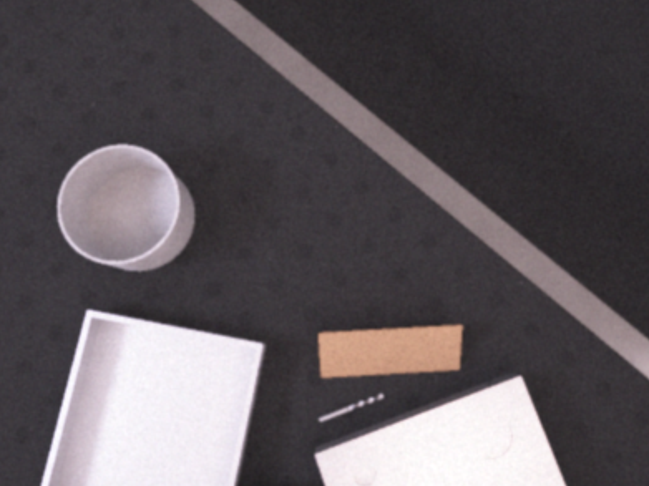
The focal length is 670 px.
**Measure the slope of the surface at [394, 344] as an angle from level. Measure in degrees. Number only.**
39

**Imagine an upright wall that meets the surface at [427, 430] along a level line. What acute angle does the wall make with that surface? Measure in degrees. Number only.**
90

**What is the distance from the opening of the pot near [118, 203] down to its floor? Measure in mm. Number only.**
73

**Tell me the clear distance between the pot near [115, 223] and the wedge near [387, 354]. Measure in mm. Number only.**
161

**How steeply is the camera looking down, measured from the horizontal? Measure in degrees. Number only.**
83

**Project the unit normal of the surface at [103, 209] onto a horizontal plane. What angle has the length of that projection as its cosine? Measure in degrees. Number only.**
90

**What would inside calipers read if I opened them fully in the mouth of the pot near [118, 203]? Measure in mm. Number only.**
106

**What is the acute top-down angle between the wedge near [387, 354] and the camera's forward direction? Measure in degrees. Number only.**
88

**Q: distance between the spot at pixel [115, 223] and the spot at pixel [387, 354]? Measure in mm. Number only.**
302

